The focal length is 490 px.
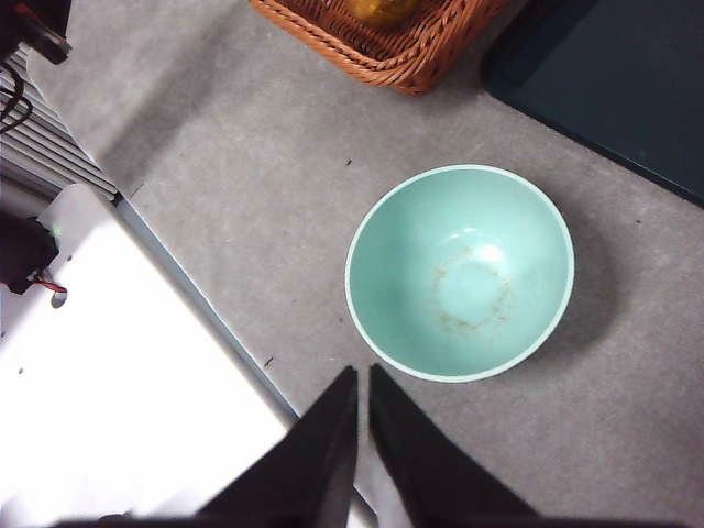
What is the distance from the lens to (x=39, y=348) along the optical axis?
1.404 feet

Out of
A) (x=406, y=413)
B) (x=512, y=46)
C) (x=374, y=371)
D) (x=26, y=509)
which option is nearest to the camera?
(x=406, y=413)

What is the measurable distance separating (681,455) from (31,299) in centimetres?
50.5

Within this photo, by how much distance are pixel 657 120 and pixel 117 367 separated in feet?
1.36

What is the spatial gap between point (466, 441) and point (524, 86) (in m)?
0.23

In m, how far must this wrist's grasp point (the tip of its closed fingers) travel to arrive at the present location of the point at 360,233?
0.16

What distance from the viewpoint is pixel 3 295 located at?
1.536ft

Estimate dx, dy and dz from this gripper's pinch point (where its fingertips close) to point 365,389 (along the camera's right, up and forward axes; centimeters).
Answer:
(0.2, -5.1, 19.1)

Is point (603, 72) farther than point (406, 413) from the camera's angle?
Yes

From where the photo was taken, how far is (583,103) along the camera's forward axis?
318 mm

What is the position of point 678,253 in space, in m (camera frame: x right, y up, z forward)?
(0.174, 0.005, 0.273)

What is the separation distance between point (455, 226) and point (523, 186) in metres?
0.06

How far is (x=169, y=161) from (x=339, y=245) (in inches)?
7.82

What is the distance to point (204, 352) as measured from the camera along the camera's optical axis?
365 millimetres

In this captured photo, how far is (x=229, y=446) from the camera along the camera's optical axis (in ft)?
1.09

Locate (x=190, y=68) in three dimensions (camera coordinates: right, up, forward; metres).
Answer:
(-0.164, 0.187, 0.480)

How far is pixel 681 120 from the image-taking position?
292 mm

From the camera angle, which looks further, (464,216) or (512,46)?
(512,46)

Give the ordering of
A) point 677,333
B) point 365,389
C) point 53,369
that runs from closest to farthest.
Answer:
1. point 677,333
2. point 365,389
3. point 53,369

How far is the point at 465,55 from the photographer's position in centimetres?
36.7

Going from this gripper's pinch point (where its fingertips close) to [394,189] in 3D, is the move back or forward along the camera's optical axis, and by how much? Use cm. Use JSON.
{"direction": "forward", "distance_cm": 15.4}

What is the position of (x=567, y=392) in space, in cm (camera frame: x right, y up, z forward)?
(11.3, -7.1, 27.2)

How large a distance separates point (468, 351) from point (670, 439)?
10.6 centimetres

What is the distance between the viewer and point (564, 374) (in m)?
0.28

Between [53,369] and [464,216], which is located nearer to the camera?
[464,216]

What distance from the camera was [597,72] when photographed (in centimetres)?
32.2

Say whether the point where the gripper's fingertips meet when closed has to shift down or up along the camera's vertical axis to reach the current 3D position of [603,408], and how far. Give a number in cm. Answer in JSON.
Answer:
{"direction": "down", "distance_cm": 4.7}
